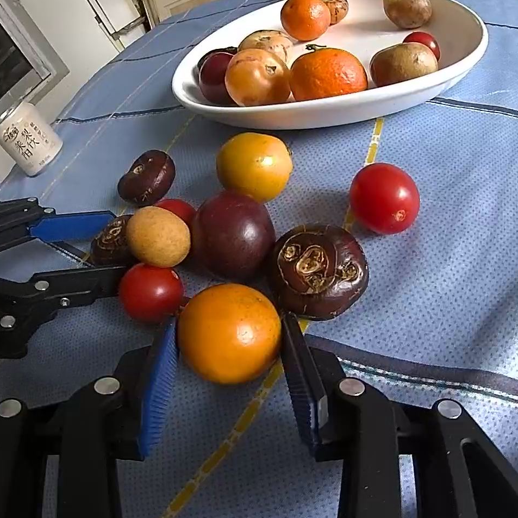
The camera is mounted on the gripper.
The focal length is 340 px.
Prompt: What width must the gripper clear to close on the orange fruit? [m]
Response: 0.035 m.

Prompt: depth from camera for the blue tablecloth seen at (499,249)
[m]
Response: 0.108 m.

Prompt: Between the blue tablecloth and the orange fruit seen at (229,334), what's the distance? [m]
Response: 0.117 m.

